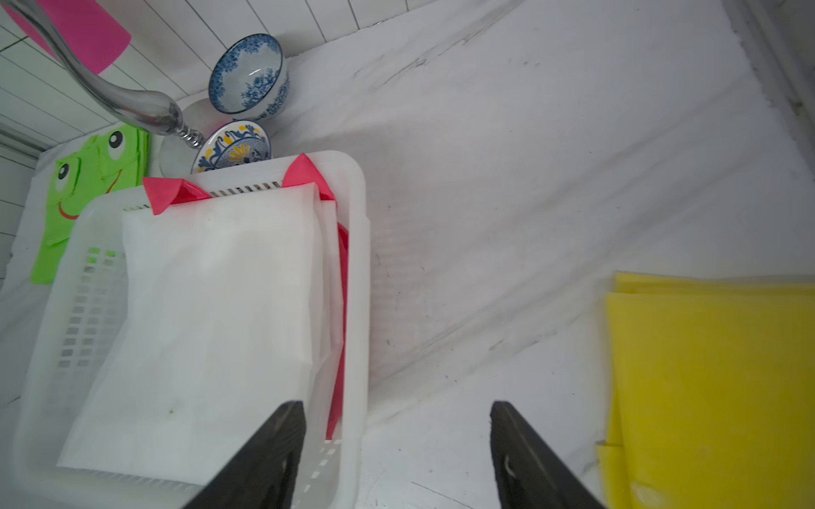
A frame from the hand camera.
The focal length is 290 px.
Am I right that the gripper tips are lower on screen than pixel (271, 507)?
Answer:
no
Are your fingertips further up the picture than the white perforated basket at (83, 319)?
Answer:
no
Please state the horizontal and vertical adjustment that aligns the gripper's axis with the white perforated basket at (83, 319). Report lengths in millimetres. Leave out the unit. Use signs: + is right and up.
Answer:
(-319, -95)
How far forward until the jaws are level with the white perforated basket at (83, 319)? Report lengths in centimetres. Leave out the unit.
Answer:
16.4
